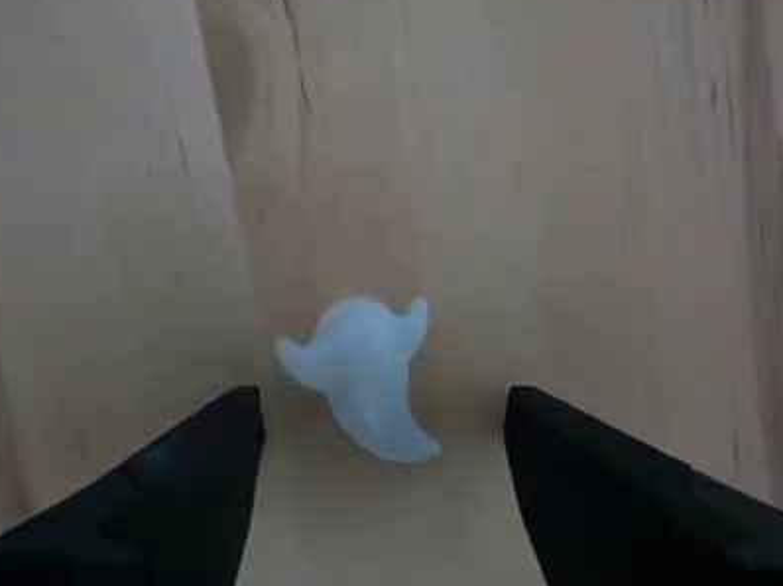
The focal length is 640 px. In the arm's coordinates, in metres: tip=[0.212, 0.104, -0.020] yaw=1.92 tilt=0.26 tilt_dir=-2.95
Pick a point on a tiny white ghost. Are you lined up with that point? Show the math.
Tiny white ghost: pixel (362, 374)
Spot straight below the gripper: (386, 404)
Gap right in the image: about -0.005 m
Gap up in the image: about 0.007 m
Image right, in the arm's axes = (cos(yaw), sin(yaw)) = (cos(1.92), sin(1.92)) = (-0.342, 0.940)
Image up, in the arm's axes = (-sin(yaw), cos(yaw)) = (-0.940, -0.342)
Move = gap right * image right + gap up * image up = -0.005 * (-0.342, 0.940) + 0.007 * (-0.940, -0.342) = (-0.005, -0.007) m
Goal = tip + move = (0.212, 0.104) + (-0.005, -0.007) = (0.207, 0.097) m
Distance to move = sqrt((-0.005)^2 + (-0.007)^2) = 0.009 m
Lined up (within 0.02 m)? 0.009 < 0.02, so yes
